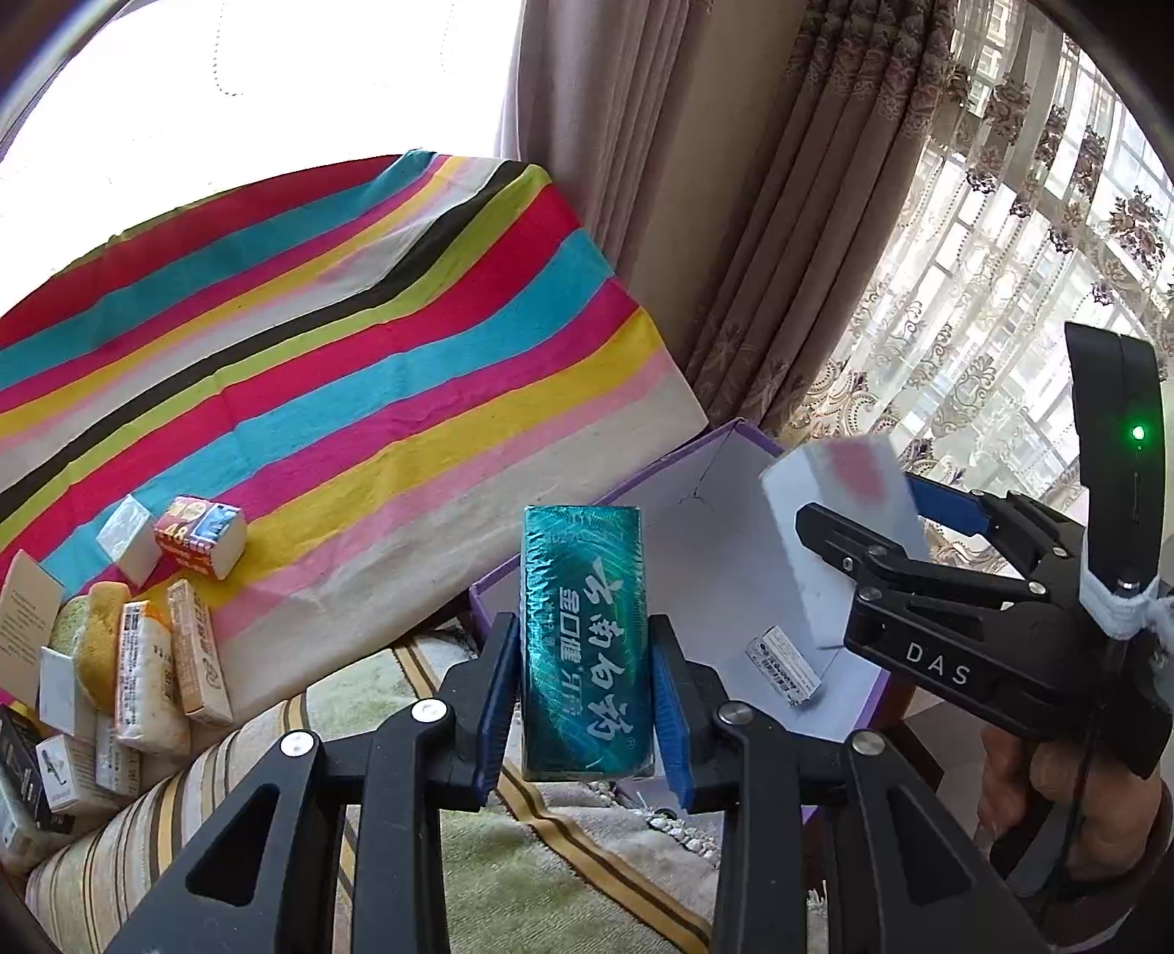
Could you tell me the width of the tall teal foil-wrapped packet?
0.029m
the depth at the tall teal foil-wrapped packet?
0.102m
